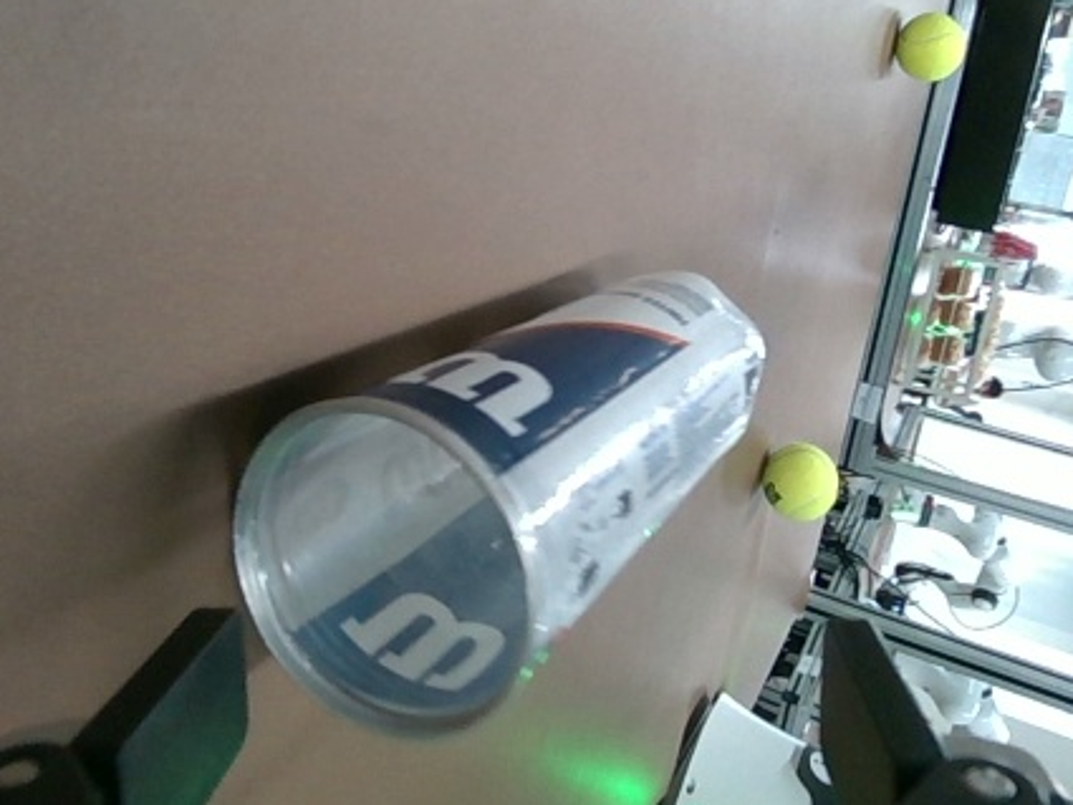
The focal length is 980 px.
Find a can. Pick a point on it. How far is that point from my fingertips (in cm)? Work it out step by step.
Where the fingertips would meet: pixel (534, 673), depth ~ 16.4 cm
Can: pixel (440, 518), depth ~ 22.3 cm
Ahead = object depth - fingertip depth = 22.3 - 16.4 = 5.9 cm
Right of the fingertips ~ -2.5 cm
Down from the fingertips ~ -1.3 cm
Total distance = sqrt(ahead**2 + right**2 + down**2) = sqrt(5.9**2 + (-2.5)**2 + (-1.3)**2) = 6.5 cm
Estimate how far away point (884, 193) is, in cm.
122.9
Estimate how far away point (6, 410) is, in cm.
15.9
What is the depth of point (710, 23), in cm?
44.4
